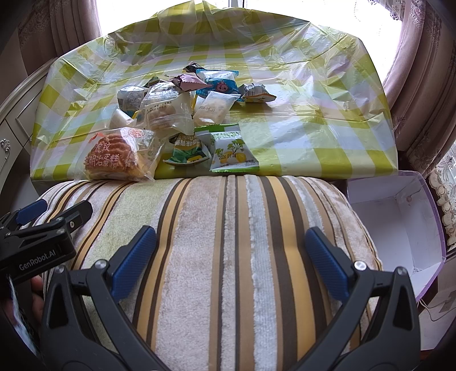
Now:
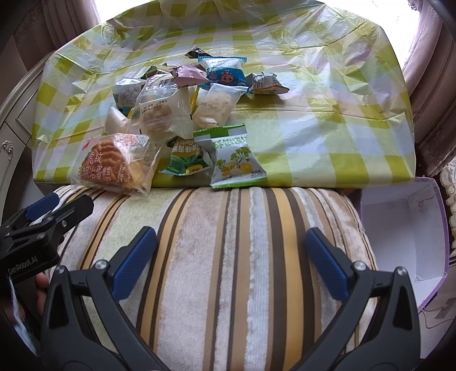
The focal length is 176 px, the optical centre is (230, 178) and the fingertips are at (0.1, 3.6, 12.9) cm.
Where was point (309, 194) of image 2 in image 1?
[304, 183]
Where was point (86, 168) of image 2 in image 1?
[93, 157]
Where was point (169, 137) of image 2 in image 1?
[172, 134]
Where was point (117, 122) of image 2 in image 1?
[123, 121]
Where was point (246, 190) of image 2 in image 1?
[242, 177]
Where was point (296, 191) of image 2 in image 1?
[290, 180]
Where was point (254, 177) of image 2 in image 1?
[248, 165]
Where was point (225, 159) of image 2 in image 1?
[223, 148]
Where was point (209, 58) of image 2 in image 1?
[206, 71]
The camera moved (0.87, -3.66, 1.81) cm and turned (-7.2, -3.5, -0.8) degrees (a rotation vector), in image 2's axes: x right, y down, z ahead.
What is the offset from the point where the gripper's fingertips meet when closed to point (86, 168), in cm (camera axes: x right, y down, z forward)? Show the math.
In image 1: (93, 157)
Lens distortion: too large to triangulate
Depth by eye ≈ 14.9 cm
Right of the camera ≈ -16.4 cm
Down from the camera ≈ -1.1 cm
Offset = (right, down, depth) - fingertips = (-16.4, -1.1, 14.9) - (0.1, 3.6, 12.9) = (-16.5, -4.7, 2.0) cm
Between the fingers? no
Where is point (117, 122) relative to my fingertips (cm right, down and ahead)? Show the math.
In image 1: (123, 121)
Lens distortion: too large to triangulate
Depth by eye ≈ 19.2 cm
Right of the camera ≈ -15.2 cm
Down from the camera ≈ -7.4 cm
Offset = (right, down, depth) - fingertips = (-15.2, -7.4, 19.2) - (0.1, 3.6, 12.9) = (-15.3, -11.0, 6.3) cm
Between the fingers? no
